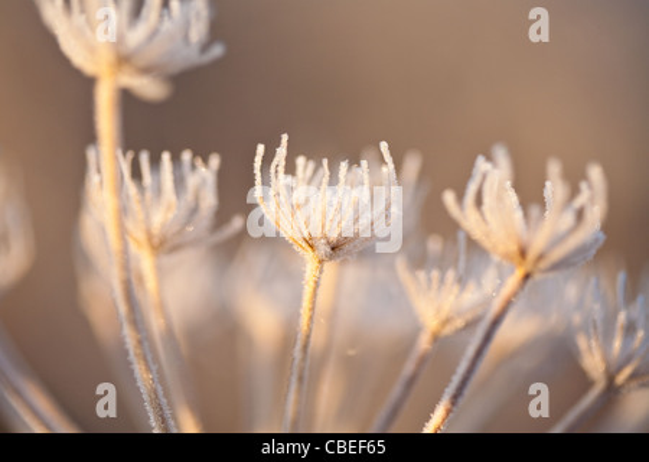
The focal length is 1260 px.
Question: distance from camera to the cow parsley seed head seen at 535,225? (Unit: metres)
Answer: Its depth is about 0.14 metres.

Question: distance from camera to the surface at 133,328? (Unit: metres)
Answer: Its depth is about 0.15 metres.

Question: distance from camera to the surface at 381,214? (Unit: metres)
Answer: Its depth is about 0.13 metres.

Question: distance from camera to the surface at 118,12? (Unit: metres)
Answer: Its depth is about 0.16 metres.

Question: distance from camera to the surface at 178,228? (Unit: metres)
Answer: Its depth is about 0.16 metres.

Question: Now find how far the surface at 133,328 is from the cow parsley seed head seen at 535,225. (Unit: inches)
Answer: Close to 2 inches.

